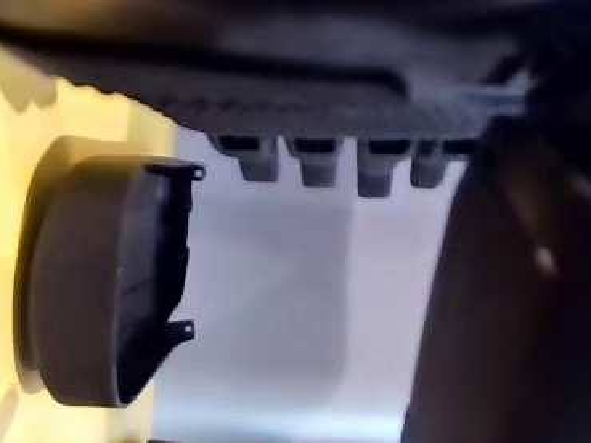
What's the distance from my viewpoint to the point at (113, 357)?
[a] 22 cm
[b] 14 cm
a
What is the distance between the camera and the point at (490, 434)?
[a] 3 cm
[b] 5 cm
b
What's the depth to the point at (18, 135)?
[a] 14 cm
[b] 21 cm
b
Has the point at (458, 249) got more than 10 cm of space between it and the camera?
[a] Yes
[b] No
b
How far from the camera would you say the point at (447, 377) is?
[a] 1 cm
[b] 6 cm
[c] 2 cm
[d] 3 cm
b
Can you tell how far the point at (469, 256) is from the camera?
[a] 4 cm
[b] 9 cm
[c] 2 cm
[d] 6 cm
d
I'd like the distance from the camera to the point at (582, 296). A rough figure will do.
4 cm
